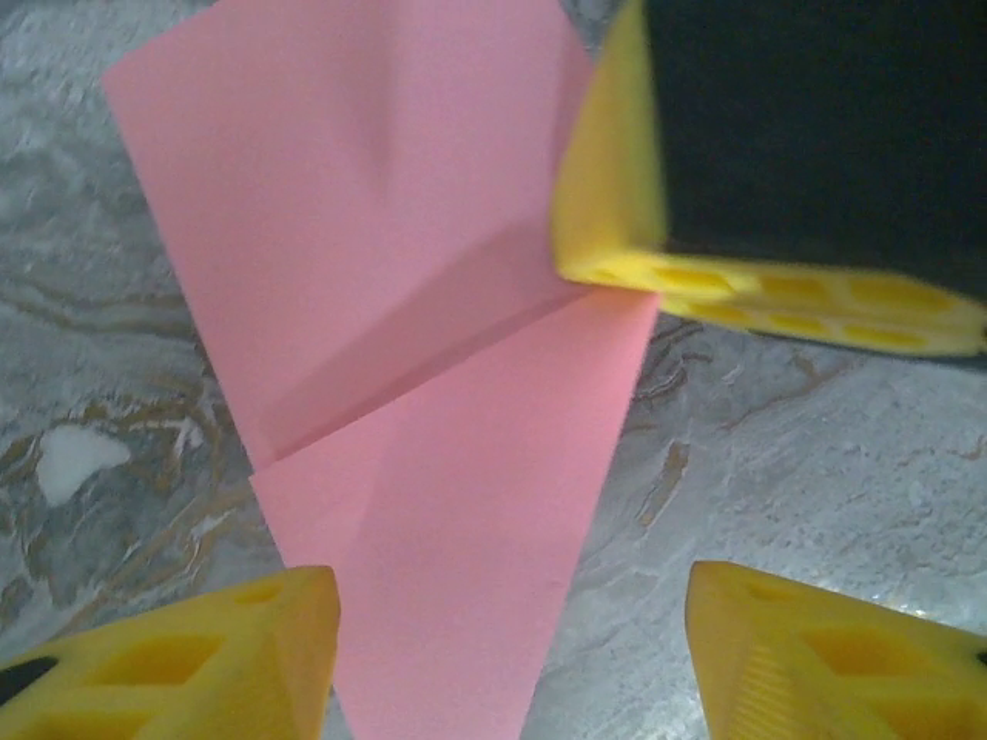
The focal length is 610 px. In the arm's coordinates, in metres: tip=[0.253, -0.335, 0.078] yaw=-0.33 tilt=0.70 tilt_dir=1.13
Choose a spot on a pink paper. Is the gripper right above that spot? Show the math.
Pink paper: at (468, 481)
Where the gripper would land: (502, 589)
Error right in the picture: about -0.006 m
Error up in the picture: about 0.018 m
Picture right, in the arm's axes = (cos(yaw), sin(yaw)) = (cos(-0.33), sin(-0.33)) = (0.946, -0.324)
Picture up, in the arm's axes = (-sin(yaw), cos(yaw)) = (0.324, 0.946)
Move = error right * picture right + error up * picture up = -0.006 * (0.946, -0.324) + 0.018 * (0.324, 0.946) = (0.000, 0.019) m
Goal = tip + move = (0.253, -0.335) + (0.000, 0.019) = (0.253, -0.316) m
Distance to move = sqrt(0.000^2 + 0.019^2) = 0.019 m
Lined up (within 0.02 m)? 0.019 < 0.02, so yes
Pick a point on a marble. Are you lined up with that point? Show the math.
Marble: at (821, 466)
Where the gripper would land: (502, 589)
Error right in the picture: about 0.090 m
Error up in the picture: about 0.025 m
Picture right, in the arm's axes = (cos(yaw), sin(yaw)) = (cos(-0.33), sin(-0.33)) = (0.946, -0.324)
Picture up, in the arm's axes = (-sin(yaw), cos(yaw)) = (0.324, 0.946)
Move = error right * picture right + error up * picture up = 0.090 * (0.946, -0.324) + 0.025 * (0.324, 0.946) = (0.093, -0.006) m
Goal = tip + move = (0.253, -0.335) + (0.093, -0.006) = (0.346, -0.341) m
Distance to move = sqrt(0.093^2 + (-0.006)^2) = 0.093 m
Lined up (within 0.02 m)? 0.093 >= 0.02, so no
